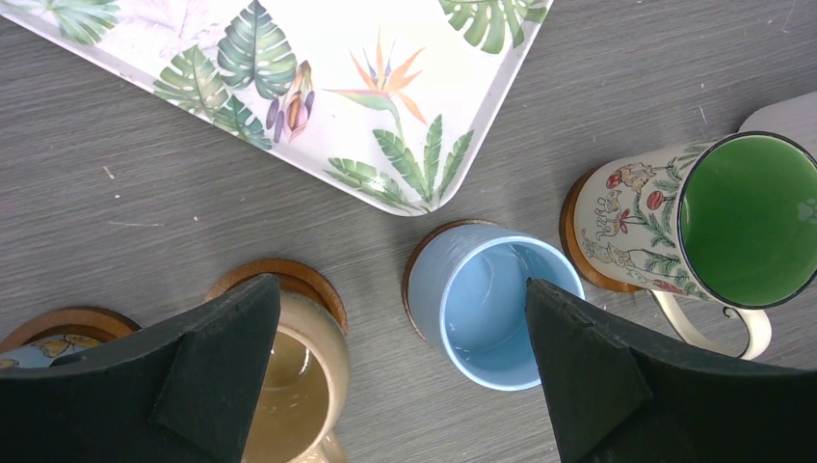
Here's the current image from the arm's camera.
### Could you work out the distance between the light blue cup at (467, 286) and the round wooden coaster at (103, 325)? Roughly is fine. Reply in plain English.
263mm

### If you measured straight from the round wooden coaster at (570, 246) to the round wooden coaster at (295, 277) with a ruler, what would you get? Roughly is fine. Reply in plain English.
I get 218mm.

